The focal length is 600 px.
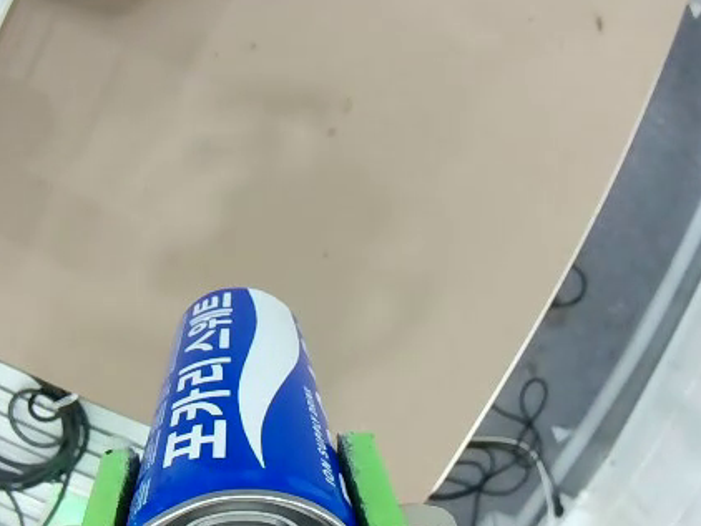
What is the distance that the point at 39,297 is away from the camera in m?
0.408

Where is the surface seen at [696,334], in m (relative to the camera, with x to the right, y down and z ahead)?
(0.999, 0.184, 1.532)

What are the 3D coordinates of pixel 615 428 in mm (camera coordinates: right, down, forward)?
(802, 478, 1643)

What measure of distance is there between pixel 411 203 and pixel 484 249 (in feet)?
0.241

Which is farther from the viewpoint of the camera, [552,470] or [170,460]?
[552,470]

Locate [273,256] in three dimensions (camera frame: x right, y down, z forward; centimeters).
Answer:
(-5.6, -0.5, 44.1)

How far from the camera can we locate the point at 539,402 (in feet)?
5.101

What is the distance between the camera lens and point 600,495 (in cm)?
155.2

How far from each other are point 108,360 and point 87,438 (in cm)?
19.8

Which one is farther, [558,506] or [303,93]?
[558,506]

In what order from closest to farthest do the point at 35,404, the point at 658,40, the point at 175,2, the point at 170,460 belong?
the point at 170,460
the point at 175,2
the point at 658,40
the point at 35,404

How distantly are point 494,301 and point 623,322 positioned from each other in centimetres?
128.2

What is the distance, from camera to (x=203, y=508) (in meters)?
0.097

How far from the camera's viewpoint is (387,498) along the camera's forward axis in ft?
0.375

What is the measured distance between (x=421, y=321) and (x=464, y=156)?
0.133 metres

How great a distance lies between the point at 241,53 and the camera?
1.326 ft

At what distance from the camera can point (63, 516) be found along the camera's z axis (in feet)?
1.935

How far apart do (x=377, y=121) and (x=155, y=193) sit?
0.553 feet

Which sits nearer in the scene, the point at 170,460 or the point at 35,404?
the point at 170,460

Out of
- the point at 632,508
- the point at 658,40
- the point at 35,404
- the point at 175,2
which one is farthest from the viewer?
the point at 632,508

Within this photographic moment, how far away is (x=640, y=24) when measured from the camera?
463 mm

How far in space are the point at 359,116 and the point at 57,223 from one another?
0.233 meters

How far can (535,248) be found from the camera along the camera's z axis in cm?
48.6
